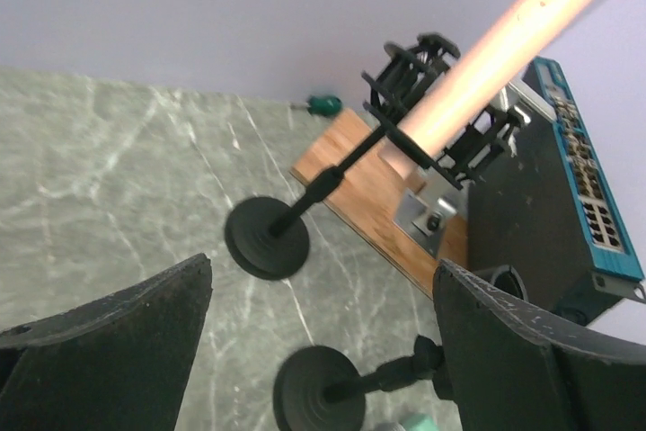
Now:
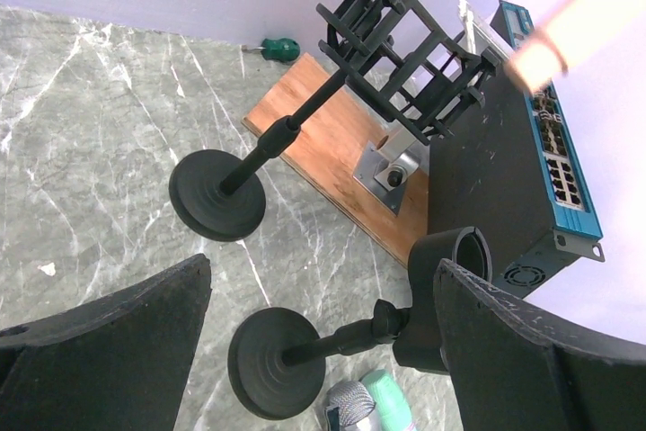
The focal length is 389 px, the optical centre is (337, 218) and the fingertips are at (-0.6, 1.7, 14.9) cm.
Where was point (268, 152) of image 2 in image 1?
[313, 197]
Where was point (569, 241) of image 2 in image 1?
[608, 282]
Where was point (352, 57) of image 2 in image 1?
[392, 115]
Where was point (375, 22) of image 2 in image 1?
[411, 85]
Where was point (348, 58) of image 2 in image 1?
[388, 116]
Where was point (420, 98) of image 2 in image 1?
[454, 149]
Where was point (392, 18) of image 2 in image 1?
[426, 82]
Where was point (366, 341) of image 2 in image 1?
[406, 376]
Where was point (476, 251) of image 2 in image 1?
[513, 289]
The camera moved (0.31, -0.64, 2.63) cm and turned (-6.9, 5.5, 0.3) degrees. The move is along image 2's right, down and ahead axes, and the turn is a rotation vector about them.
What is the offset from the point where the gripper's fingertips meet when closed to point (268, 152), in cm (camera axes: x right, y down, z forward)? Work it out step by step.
In image 1: (313, 197)
Lens distortion: small
Corrected for the turn = (313, 197) rotated by (6.9, -5.5, -0.3) degrees = (274, 149)
Shift in x = 274 - 268 = 6 px, too small to triangulate
Estimated depth: about 35.9 cm
Right of the camera = (x - centre x) * depth / focal length = (268 - 337) * 35.9 / 389 = -6.4 cm
Down from the camera = (y - centre y) * depth / focal length = (152 - 218) * 35.9 / 389 = -6.1 cm
Offset = (right, down, depth) - fingertips = (-6.4, -6.1, 35.9) - (-0.6, 1.7, 14.9) = (-5.8, -7.8, 21.0) cm
Between the fingers? no
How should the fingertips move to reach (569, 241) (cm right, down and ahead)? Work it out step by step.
In image 1: (608, 282)
Lens distortion: small, but the shift is too small to rely on once the turn is undone
Estimated depth: about 31.3 cm
Right of the camera = (x - centre x) * depth / focal length = (569 - 337) * 31.3 / 389 = 18.7 cm
Down from the camera = (y - centre y) * depth / focal length = (241 - 218) * 31.3 / 389 = 1.9 cm
Offset = (right, down, depth) - fingertips = (18.7, 1.9, 31.3) - (-0.6, 1.7, 14.9) = (19.3, 0.2, 16.4) cm
Between the fingers? no
